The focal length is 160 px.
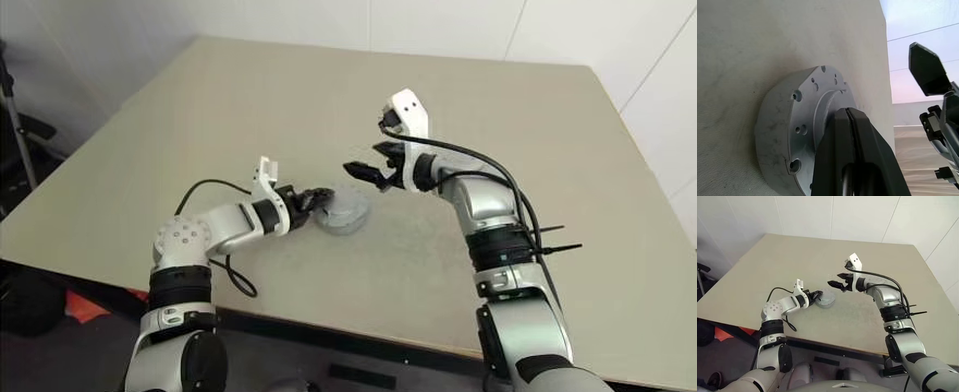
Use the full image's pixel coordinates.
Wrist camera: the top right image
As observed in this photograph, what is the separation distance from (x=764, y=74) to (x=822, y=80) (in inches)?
1.47

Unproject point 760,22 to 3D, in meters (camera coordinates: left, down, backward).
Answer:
(0.043, -0.050, -0.101)

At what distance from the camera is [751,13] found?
9.6cm

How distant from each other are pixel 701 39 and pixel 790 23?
0.235ft

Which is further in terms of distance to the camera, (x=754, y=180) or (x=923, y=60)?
(x=923, y=60)

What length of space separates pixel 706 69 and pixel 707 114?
2.0cm

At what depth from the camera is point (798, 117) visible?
0.274 feet

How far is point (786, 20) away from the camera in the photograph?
0.124 m

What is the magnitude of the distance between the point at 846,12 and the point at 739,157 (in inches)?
10.12

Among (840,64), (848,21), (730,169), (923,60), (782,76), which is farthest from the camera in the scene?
(848,21)

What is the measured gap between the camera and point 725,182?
2.91 inches

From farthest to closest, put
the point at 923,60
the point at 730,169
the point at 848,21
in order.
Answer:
the point at 848,21 > the point at 923,60 > the point at 730,169

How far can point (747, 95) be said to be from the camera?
0.293ft

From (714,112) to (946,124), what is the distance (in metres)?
0.158

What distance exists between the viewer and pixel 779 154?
3.06 inches

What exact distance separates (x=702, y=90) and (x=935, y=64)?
202 mm

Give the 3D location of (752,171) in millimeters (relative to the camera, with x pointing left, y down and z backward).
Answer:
(41, 40, -86)

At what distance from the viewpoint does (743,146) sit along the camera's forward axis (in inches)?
3.29

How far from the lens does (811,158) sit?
0.088 meters

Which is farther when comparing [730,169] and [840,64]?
[840,64]

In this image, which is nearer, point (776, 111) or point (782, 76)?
point (776, 111)

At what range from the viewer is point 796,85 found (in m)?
0.089

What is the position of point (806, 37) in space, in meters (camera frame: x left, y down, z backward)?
(0.020, -0.056, -0.145)
